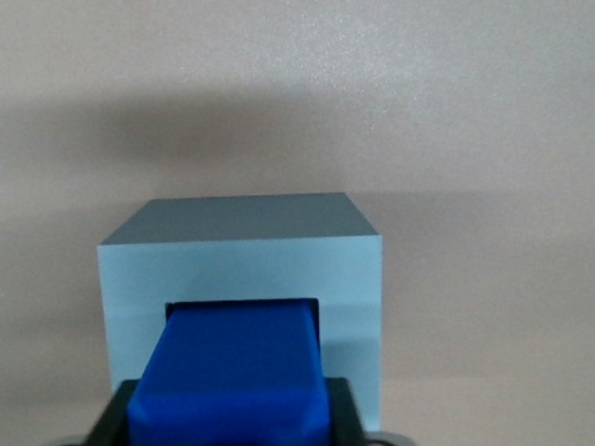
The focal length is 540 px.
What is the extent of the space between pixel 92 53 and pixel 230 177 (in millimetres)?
81

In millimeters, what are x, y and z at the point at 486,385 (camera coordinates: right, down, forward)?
(94, 81, 273)

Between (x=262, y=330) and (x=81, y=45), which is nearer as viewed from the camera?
(x=262, y=330)

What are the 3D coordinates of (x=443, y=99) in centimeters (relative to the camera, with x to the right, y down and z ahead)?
(6.5, -5.6, 24.0)

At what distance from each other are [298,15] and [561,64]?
0.118 meters

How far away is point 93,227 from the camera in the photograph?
244 millimetres

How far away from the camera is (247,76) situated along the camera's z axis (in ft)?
0.763

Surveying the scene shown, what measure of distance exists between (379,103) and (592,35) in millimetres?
98

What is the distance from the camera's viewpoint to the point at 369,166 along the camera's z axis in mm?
245

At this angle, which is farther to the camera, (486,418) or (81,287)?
(486,418)

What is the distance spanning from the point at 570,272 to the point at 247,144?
166mm

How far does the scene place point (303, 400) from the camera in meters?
0.125

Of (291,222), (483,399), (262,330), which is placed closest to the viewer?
(262,330)

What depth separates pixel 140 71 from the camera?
9.03 inches

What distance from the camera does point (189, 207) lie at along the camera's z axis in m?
0.224

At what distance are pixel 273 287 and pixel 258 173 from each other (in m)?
0.084

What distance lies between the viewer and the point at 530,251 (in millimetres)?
258

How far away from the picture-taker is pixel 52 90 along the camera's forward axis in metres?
0.229

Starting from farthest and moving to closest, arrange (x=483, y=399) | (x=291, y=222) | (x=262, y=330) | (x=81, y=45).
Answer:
(x=483, y=399) → (x=81, y=45) → (x=291, y=222) → (x=262, y=330)

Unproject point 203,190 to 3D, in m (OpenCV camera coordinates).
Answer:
(-0.043, -0.015, 0.243)

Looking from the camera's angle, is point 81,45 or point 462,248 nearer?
point 81,45

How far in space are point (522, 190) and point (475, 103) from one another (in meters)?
0.047

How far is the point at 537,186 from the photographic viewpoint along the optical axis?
25.1 cm
